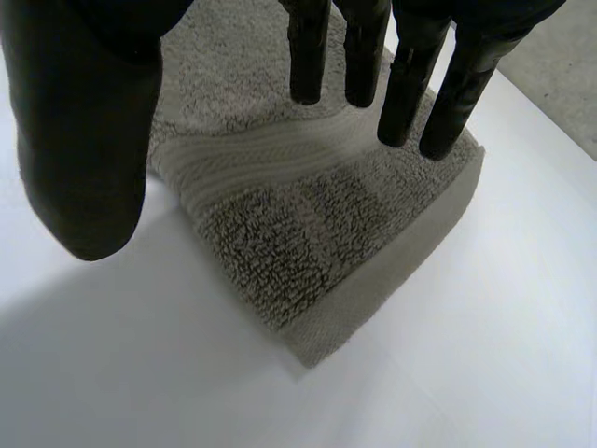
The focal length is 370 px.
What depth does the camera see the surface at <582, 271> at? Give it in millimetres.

That's 315 millimetres.

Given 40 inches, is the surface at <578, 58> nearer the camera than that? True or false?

True

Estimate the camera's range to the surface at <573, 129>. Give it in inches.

Estimated at 21.0 inches.

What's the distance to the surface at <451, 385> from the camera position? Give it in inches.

I'd estimate 7.7 inches.

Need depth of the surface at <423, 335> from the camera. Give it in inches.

Roughly 8.0 inches.

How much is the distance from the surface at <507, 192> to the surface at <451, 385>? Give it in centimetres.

Close to 21.2 centimetres.

